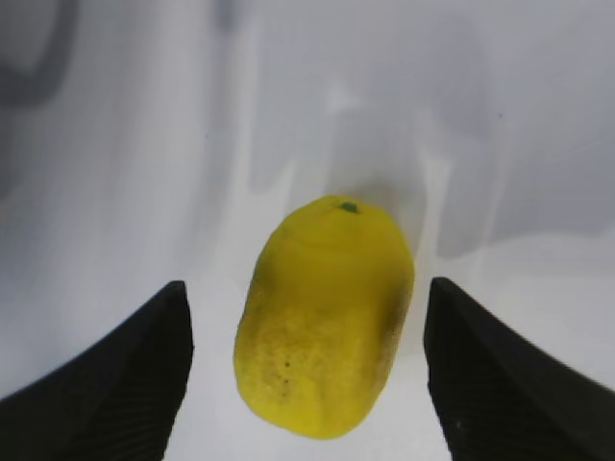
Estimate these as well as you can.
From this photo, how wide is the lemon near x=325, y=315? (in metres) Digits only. 0.041
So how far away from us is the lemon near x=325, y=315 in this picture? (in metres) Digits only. 0.114
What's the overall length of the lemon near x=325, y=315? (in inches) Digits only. 2.5
